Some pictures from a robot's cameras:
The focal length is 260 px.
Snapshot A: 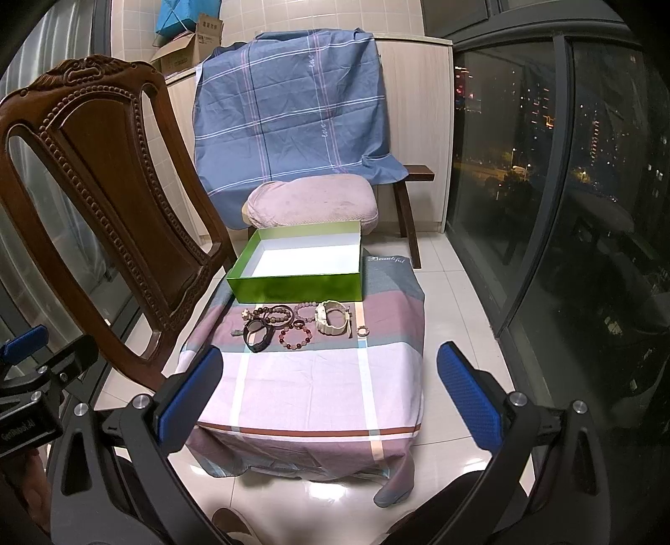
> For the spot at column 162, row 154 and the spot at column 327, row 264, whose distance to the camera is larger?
It's the spot at column 162, row 154.
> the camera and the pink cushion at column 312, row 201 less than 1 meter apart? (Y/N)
Y
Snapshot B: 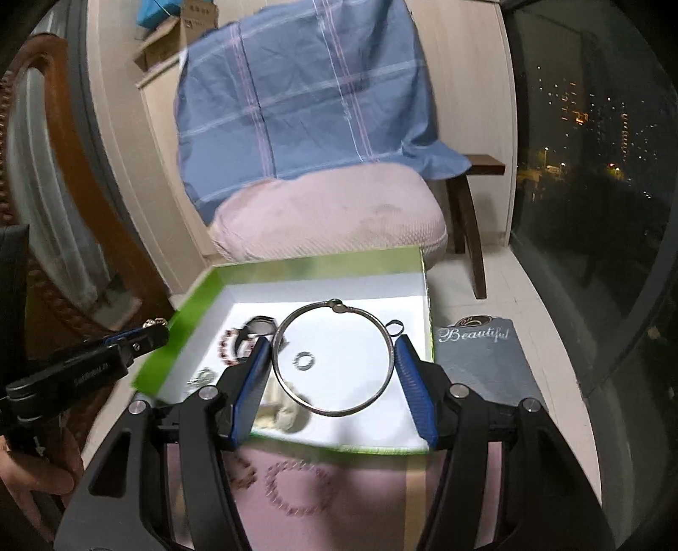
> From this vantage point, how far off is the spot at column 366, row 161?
That's 0.791 meters.
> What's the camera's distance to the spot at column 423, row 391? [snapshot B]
0.077 meters, roughly.
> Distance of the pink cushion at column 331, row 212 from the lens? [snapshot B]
Estimated at 0.373 meters.
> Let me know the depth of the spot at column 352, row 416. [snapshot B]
Roughly 0.206 meters.
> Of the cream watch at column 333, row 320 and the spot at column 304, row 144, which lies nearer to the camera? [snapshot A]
The cream watch at column 333, row 320 is closer to the camera.
